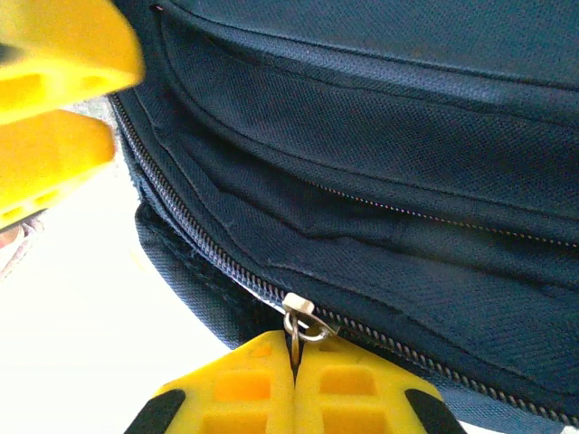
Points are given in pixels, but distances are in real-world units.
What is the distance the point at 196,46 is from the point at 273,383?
0.113 metres

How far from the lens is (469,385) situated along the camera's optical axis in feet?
0.255

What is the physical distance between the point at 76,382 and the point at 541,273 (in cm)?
23.0

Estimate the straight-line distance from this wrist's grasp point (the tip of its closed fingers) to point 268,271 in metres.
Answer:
0.022

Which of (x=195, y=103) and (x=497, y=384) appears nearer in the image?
(x=497, y=384)

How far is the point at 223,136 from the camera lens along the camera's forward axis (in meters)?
0.120

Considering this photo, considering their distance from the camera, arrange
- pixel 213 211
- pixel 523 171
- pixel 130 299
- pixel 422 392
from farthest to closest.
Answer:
pixel 130 299, pixel 213 211, pixel 523 171, pixel 422 392

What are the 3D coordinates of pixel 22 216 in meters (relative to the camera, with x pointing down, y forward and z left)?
(0.000, 0.122, 0.094)

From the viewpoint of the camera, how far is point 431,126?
96 millimetres

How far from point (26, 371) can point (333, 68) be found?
243 millimetres

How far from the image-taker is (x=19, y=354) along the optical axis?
212 millimetres

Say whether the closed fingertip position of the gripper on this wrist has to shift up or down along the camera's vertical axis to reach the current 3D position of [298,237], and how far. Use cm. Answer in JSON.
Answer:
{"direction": "up", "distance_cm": 2.9}

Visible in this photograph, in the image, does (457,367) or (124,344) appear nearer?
(457,367)

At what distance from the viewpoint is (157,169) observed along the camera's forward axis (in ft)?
0.370

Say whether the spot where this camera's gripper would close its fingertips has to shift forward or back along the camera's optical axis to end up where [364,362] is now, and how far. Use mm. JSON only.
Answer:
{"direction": "back", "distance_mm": 20}

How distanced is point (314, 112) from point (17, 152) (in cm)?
9.5

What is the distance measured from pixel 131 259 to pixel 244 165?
108 millimetres

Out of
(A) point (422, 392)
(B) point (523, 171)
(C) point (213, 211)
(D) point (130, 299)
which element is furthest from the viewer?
(D) point (130, 299)

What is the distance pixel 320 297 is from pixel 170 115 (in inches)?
3.16

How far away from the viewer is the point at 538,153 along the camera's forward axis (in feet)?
0.281

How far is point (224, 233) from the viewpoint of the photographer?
0.348 feet

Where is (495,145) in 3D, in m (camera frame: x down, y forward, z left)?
(-0.019, 0.090, -0.052)

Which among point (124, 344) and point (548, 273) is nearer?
point (548, 273)

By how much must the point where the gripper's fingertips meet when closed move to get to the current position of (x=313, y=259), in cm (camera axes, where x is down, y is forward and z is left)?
(-2.4, 0.5, -0.5)

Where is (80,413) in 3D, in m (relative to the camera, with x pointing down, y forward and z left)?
(0.111, 0.197, 0.119)

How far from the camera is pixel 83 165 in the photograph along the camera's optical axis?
124mm

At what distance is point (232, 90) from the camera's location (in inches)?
4.73
